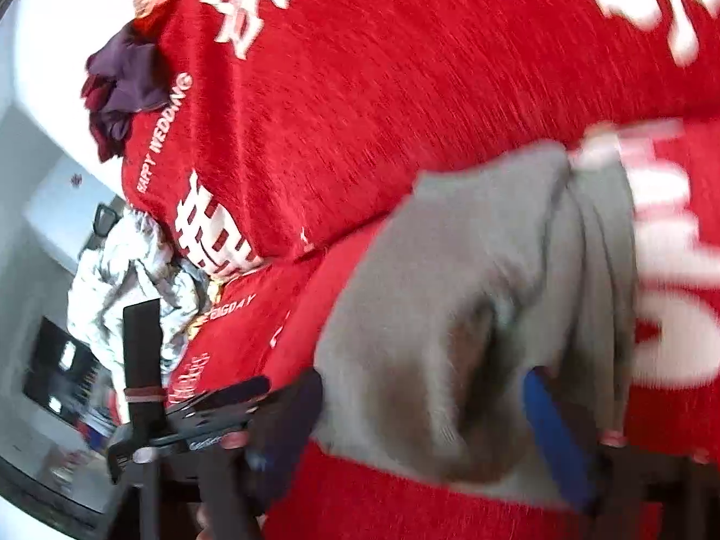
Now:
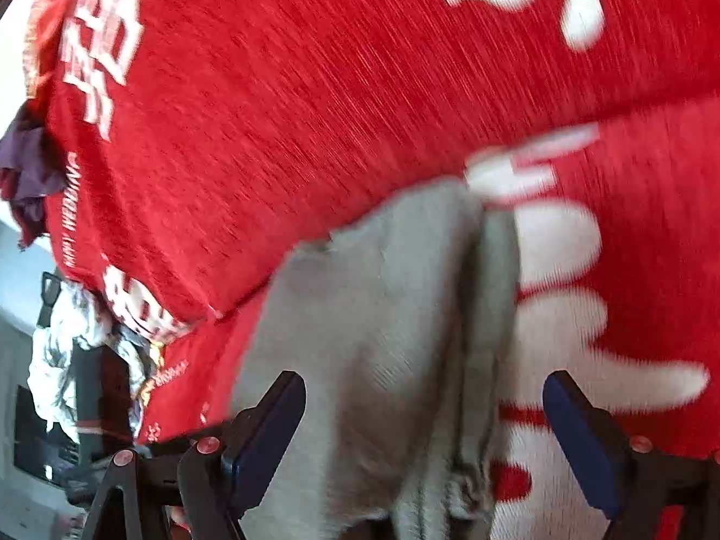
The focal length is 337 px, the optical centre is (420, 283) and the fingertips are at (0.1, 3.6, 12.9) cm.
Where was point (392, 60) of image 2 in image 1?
[557, 40]
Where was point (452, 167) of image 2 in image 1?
[575, 134]
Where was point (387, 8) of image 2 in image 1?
[559, 3]
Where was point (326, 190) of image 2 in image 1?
[478, 128]
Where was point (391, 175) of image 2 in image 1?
[533, 127]
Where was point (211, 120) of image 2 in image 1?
[384, 50]
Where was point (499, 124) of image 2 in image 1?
[620, 107]
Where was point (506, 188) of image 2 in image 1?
[618, 156]
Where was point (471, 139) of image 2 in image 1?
[597, 113]
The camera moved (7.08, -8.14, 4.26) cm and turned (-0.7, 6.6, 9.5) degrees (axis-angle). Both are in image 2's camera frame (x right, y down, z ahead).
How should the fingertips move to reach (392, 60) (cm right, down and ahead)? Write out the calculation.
Match in image 1: (557, 40)
Lens distortion: too large to triangulate
Depth by eye: about 17.1 cm
Right of the camera: about -1.7 cm
Down from the camera: about -13.6 cm
Offset = (right, down, depth) - fingertips = (-1.7, -13.6, 17.1) - (0.1, 3.6, 12.9) = (-1.8, -17.2, 4.2) cm
Would closing now pinch that exact spot? no
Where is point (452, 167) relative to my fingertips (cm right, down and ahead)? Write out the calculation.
Match in image 1: (575, 134)
Lens distortion: too large to triangulate
Depth by eye: about 24.7 cm
Right of the camera: about 2.4 cm
Down from the camera: about -8.9 cm
Offset = (right, down, depth) - fingertips = (2.4, -8.9, 24.7) - (0.1, 3.6, 12.9) = (2.3, -12.5, 11.8) cm
Would closing now pinch that exact spot? no
